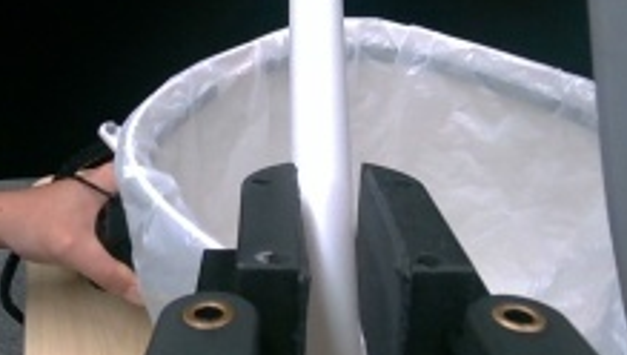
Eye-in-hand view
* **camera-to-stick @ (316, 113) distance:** 5 in
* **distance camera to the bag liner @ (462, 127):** 13 in
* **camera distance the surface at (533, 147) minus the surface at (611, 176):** 8 in
